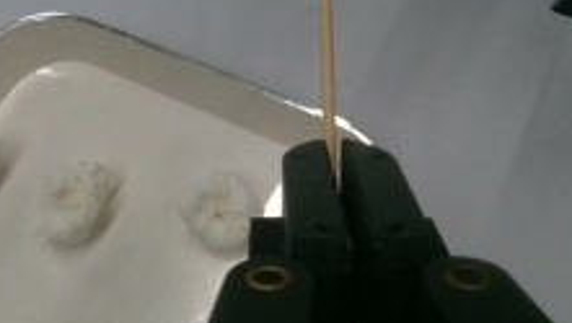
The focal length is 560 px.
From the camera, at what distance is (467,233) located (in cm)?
17.1

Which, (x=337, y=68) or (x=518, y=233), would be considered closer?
(x=518, y=233)

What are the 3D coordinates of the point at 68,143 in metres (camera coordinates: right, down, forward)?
(-0.073, -0.006, 0.187)

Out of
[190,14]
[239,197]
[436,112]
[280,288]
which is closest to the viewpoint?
[280,288]

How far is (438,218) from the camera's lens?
17.3 cm

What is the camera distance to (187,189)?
0.582 ft

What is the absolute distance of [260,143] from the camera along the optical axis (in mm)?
183

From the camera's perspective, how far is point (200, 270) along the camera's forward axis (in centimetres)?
16.8

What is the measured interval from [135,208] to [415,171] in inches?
3.51

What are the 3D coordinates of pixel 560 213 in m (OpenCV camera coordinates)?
(0.083, 0.016, 0.171)

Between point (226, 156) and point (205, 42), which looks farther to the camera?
point (205, 42)

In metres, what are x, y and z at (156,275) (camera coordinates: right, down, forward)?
(-0.039, 0.034, 0.169)

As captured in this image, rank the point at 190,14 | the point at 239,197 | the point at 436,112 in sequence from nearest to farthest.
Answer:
the point at 239,197 → the point at 436,112 → the point at 190,14

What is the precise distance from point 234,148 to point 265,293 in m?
0.117

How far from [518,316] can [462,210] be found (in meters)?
0.113

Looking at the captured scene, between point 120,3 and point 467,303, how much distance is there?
0.604ft

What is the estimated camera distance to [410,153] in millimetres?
181

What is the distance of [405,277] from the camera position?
0.249 feet

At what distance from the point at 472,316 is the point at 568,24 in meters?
0.166

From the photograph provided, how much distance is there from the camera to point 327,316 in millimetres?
79

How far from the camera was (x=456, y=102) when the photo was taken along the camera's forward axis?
187mm

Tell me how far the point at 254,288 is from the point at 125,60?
0.138 m
